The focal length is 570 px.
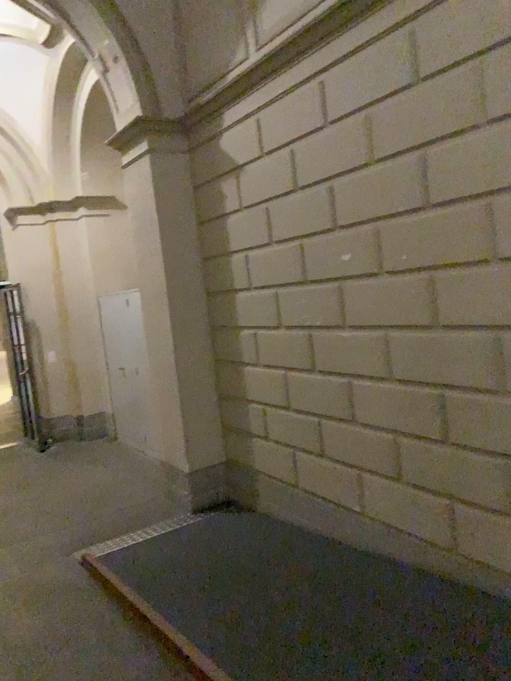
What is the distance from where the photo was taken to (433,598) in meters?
2.61

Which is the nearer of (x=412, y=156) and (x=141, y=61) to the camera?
(x=412, y=156)

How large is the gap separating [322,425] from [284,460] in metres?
0.57

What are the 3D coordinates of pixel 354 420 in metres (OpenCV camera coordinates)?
(0.58, 0.51, 3.28)

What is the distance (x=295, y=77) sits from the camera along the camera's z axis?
130 inches

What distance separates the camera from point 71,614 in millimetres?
3256

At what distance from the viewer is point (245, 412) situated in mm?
4391

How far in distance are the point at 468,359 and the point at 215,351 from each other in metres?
2.41

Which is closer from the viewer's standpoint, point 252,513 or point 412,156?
point 412,156

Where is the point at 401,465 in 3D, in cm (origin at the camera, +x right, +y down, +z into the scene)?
(78, 70, 300)

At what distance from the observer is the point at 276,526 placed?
393 centimetres

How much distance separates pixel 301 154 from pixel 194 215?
1410 millimetres

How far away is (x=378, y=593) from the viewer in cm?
275

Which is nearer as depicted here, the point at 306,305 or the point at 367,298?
the point at 367,298

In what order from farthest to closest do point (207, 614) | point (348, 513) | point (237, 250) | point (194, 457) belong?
1. point (194, 457)
2. point (237, 250)
3. point (348, 513)
4. point (207, 614)

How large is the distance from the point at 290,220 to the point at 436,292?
1.21 metres

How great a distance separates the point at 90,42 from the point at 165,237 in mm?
1552

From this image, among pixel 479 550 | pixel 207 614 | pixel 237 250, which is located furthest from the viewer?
pixel 237 250

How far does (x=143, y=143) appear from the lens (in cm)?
434

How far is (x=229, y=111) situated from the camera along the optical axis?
400cm

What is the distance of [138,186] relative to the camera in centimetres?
443

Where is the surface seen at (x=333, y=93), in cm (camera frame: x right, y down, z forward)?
(42, -130, 306)

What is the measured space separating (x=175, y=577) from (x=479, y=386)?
2.07 metres
